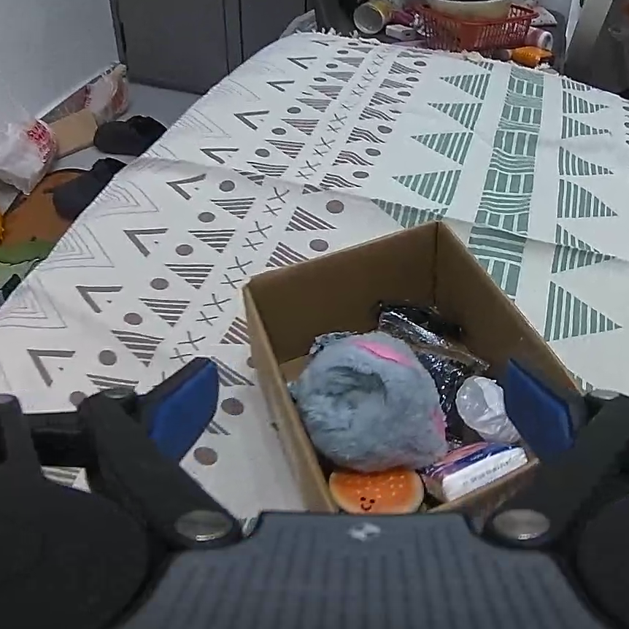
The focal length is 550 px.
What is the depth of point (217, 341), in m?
0.436
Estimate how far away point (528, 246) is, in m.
0.504
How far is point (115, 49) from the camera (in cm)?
162.6
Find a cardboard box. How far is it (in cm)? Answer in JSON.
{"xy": [423, 265], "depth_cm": 41.7}
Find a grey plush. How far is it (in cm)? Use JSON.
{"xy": [370, 413], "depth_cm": 30.4}
